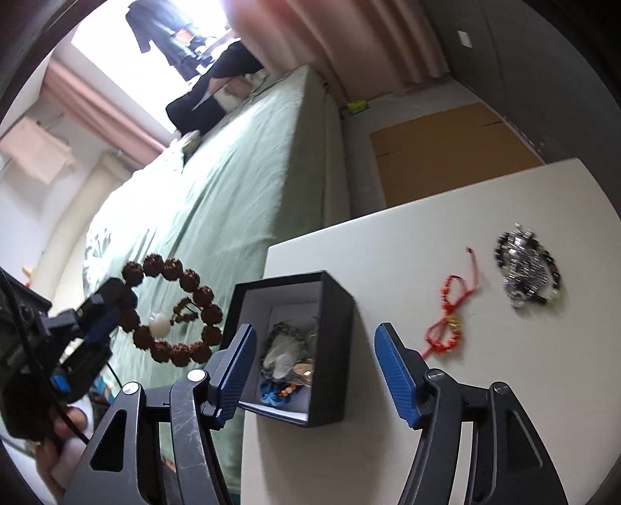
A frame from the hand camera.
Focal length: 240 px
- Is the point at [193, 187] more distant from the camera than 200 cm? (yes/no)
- No
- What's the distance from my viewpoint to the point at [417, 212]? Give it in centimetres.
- About 22.7 cm
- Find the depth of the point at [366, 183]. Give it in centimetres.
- About 93.5 cm
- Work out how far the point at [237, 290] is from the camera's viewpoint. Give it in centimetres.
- About 23.0 cm
